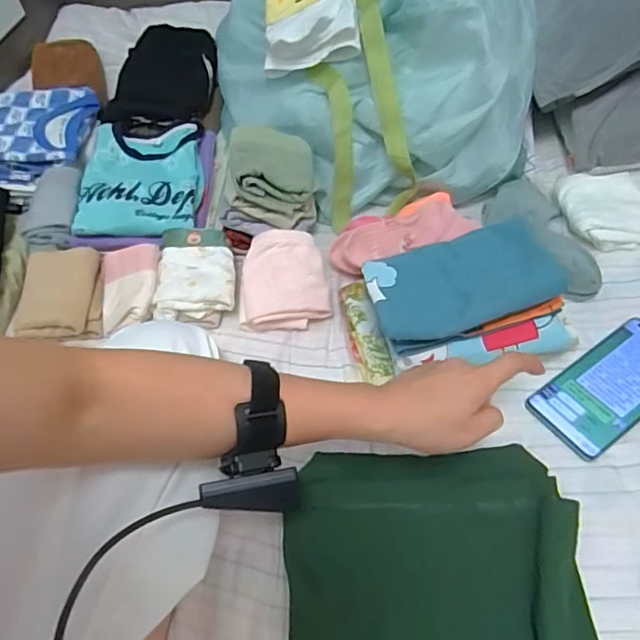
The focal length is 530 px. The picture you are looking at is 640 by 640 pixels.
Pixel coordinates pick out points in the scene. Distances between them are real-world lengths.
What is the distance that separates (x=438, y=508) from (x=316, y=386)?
15.7 cm

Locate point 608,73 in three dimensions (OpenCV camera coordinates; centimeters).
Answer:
(33.5, -28.8, 62.1)

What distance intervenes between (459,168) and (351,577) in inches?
17.68

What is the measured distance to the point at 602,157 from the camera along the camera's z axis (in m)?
0.665

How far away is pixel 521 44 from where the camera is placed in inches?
24.32

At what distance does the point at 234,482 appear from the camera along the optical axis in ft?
1.245

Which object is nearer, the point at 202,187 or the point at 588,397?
the point at 588,397

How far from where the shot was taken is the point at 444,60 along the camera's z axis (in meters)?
0.586

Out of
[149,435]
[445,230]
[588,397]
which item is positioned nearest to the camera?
[149,435]

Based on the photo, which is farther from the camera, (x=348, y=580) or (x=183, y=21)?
(x=183, y=21)

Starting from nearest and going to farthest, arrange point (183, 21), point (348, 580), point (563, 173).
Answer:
point (348, 580)
point (563, 173)
point (183, 21)

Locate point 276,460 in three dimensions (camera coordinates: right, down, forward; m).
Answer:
(-0.032, 0.101, 0.392)

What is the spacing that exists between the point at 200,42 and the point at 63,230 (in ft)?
1.459

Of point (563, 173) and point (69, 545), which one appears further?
point (563, 173)

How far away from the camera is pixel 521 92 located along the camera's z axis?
0.622 meters

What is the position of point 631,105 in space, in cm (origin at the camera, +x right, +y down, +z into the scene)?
(37.1, -25.7, 64.2)

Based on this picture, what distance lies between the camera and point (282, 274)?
0.580m

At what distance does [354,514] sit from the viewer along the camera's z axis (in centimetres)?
45.5

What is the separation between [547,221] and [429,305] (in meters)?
0.241

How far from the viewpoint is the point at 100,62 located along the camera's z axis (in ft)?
3.091

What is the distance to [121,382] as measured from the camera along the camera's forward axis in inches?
13.47

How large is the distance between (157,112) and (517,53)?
494 millimetres
